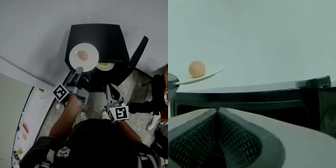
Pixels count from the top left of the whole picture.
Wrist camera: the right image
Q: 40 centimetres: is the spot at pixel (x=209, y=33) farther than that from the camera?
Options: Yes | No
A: Yes
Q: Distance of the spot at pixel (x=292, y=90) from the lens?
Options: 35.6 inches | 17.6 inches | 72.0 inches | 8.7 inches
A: 8.7 inches
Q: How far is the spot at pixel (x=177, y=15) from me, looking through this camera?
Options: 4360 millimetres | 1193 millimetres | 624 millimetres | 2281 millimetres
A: 624 millimetres
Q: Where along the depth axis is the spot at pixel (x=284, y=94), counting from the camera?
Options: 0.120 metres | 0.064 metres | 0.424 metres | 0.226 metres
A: 0.226 metres
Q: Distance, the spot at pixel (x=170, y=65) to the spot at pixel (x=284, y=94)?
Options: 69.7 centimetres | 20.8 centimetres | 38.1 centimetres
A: 69.7 centimetres
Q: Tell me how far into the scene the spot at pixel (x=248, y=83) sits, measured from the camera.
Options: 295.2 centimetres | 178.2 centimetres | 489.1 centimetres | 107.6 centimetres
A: 107.6 centimetres
